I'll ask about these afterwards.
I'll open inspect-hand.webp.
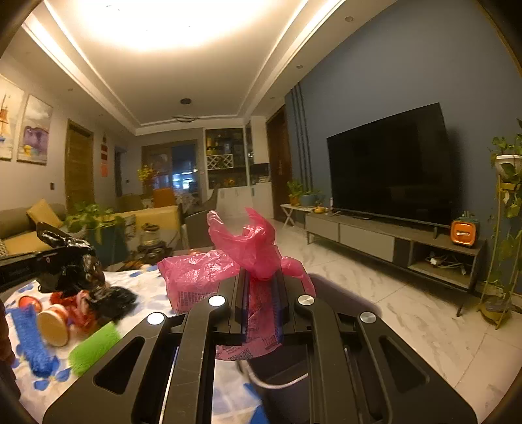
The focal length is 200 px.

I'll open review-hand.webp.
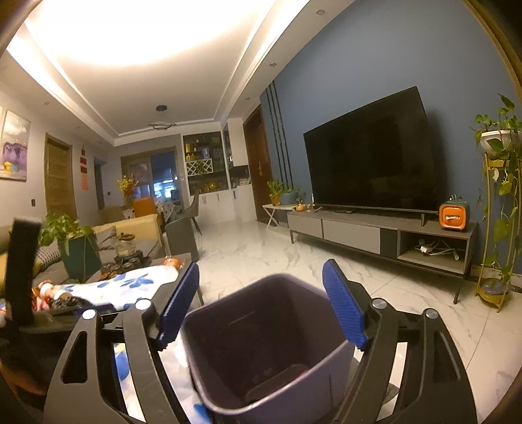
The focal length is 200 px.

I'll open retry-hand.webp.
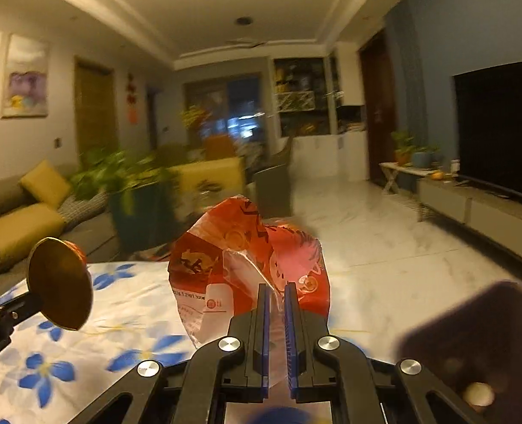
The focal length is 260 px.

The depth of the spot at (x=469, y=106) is 1.37 m.
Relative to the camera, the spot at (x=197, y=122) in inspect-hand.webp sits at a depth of 4.63 m.
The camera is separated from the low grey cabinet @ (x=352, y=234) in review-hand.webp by 1.41 m.
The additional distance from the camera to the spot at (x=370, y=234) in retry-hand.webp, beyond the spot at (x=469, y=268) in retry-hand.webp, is 0.76 m.
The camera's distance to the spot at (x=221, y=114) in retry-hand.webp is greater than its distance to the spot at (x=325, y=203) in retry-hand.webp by 1.89 m.
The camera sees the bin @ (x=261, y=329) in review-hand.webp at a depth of 0.38 m.
